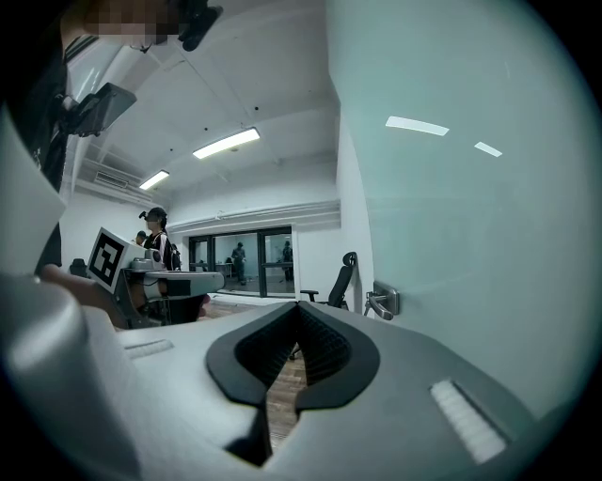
the spot at pixel 351,302 or the spot at pixel 212,315 in front: The spot at pixel 351,302
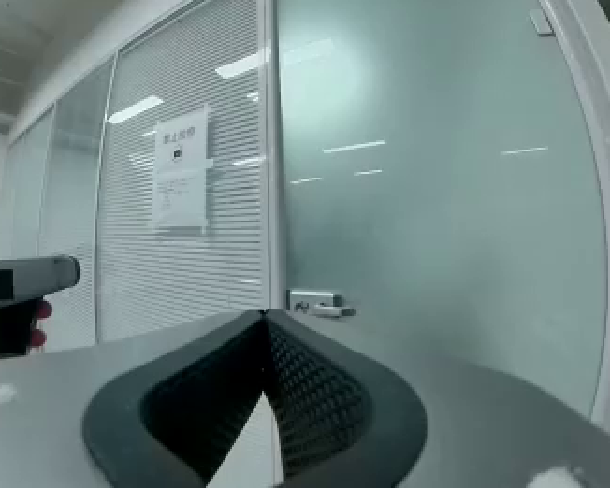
the spot at pixel 494,90 or the spot at pixel 75,27 in front: The spot at pixel 494,90
